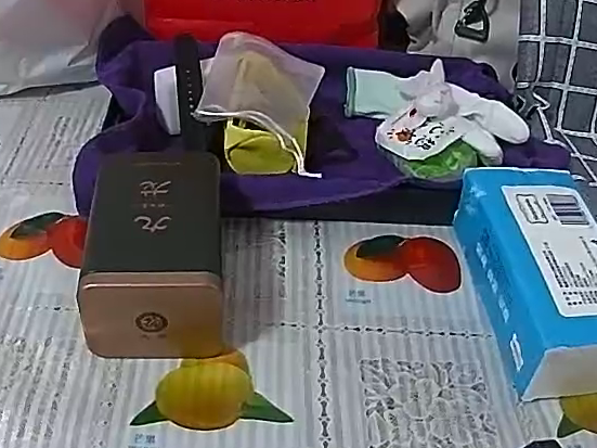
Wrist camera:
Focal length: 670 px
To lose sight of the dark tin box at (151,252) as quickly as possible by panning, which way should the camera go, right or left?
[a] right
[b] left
a
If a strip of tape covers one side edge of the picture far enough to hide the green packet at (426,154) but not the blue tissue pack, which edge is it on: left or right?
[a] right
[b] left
b
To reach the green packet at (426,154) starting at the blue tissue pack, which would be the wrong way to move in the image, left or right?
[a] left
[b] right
b
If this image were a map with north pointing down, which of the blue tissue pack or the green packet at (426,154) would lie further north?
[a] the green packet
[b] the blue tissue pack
b
